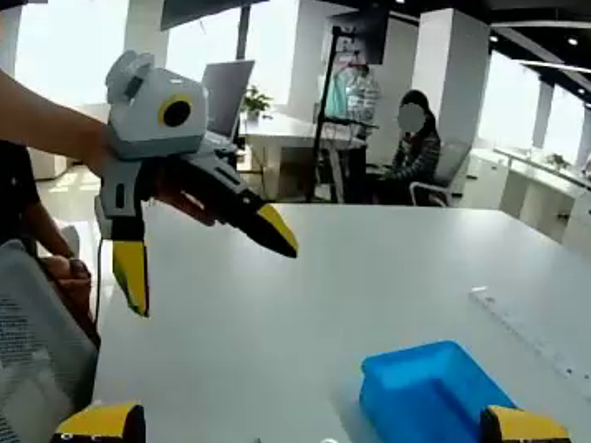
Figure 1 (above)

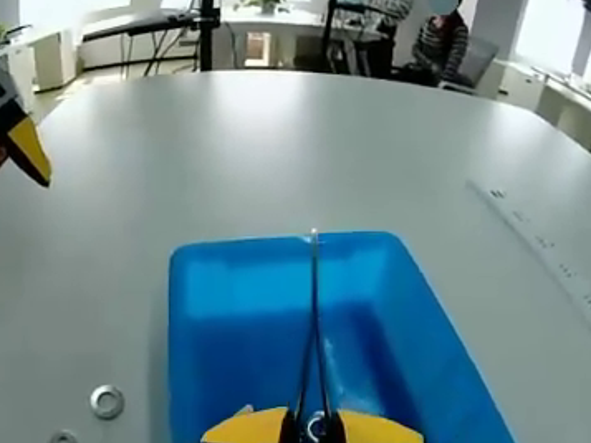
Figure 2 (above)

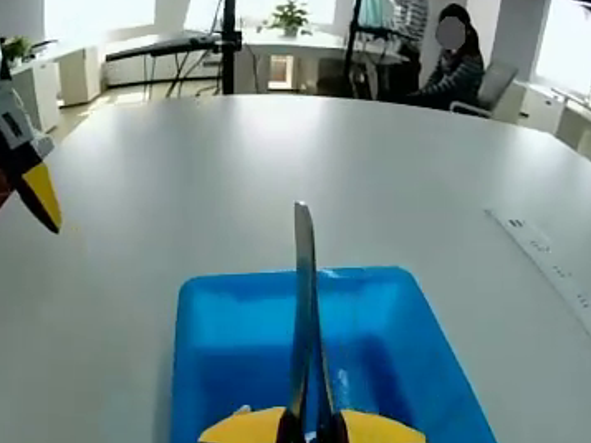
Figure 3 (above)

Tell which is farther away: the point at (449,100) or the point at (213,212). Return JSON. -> {"answer": "point at (449,100)"}
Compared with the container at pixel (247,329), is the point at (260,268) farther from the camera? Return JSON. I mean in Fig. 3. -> {"answer": true}
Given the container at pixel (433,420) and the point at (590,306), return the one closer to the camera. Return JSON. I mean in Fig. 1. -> {"answer": "container at pixel (433,420)"}
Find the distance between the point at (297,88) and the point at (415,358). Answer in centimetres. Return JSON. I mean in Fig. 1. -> {"answer_cm": 432.1}
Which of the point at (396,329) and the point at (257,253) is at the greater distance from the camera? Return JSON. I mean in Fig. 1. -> {"answer": "point at (257,253)"}
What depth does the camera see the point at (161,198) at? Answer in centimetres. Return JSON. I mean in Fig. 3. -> {"answer_cm": 32.8}
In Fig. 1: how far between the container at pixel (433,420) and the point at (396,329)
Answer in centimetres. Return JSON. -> {"answer_cm": 15.9}
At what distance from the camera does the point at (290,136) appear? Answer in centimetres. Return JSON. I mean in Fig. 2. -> {"answer_cm": 41.2}
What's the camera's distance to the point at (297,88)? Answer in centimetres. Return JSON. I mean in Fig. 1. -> {"answer_cm": 423.5}
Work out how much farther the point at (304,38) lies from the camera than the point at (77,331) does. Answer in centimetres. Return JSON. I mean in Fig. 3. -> {"answer_cm": 227.9}
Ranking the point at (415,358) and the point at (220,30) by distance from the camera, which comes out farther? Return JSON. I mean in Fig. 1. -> {"answer": "point at (220,30)"}
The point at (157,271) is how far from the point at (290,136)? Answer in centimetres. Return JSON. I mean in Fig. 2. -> {"answer_cm": 25.0}
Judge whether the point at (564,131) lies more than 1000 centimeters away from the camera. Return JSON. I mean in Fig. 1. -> {"answer": false}
